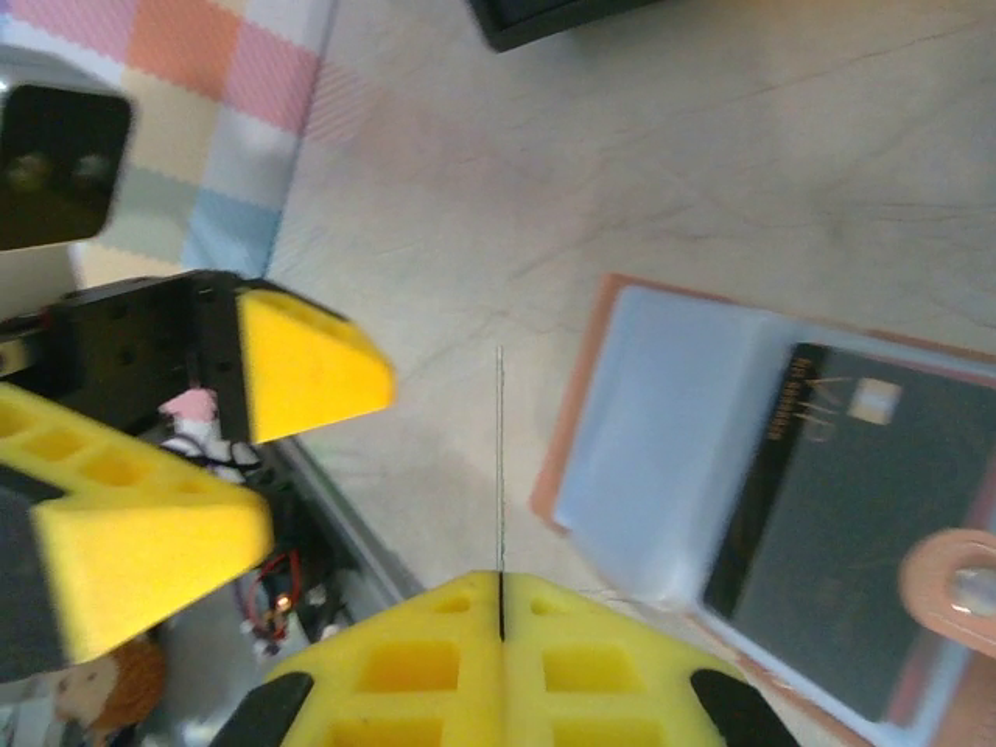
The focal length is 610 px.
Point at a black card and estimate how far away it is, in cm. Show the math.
Pixel: (873, 459)
Edges: (803, 675), (915, 368)
Size in the image = sqrt((915 - 803)^2 + (675 - 368)^2) = 327 px
Actual size: about 8.5 cm
Distance from the camera = focal length * actual size / size in the image = 610 * 8.5 / 327 = 15.9 cm
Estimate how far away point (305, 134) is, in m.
0.63
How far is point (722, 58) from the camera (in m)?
0.23
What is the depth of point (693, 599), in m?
0.19
